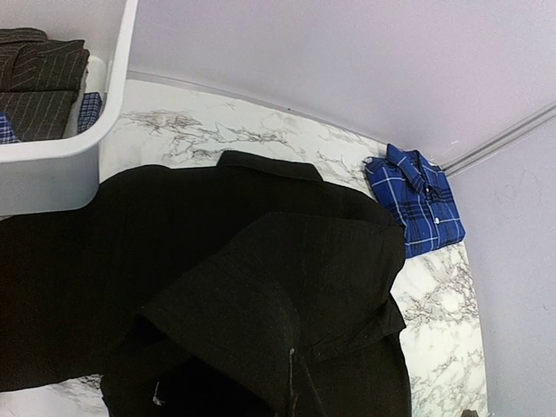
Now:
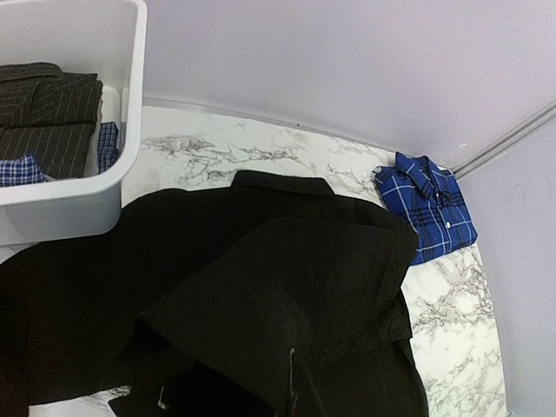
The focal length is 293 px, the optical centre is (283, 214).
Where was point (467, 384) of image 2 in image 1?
[450, 383]
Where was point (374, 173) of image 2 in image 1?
[365, 163]
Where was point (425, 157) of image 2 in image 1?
[416, 152]
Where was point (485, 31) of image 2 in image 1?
[486, 27]
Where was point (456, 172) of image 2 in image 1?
[446, 169]
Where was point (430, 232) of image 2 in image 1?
[419, 226]
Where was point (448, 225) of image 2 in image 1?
[437, 221]
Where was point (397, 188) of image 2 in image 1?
[387, 179]
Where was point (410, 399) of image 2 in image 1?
[395, 396]
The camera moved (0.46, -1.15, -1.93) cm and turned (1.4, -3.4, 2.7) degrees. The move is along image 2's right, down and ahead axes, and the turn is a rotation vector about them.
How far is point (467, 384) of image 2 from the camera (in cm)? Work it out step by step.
Match in image 1: (450, 383)
Lens distortion: too large to triangulate
Estimated depth: about 45.7 cm
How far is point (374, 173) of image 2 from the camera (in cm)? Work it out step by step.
Match in image 1: (365, 163)
Lens distortion: small
Without the rotation = (365, 163) rotated by (-1.4, 3.4, -2.7) degrees = (381, 165)
Disparity in y = 165 - 173 = -8 px, too small to triangulate
Estimated depth: about 56.5 cm
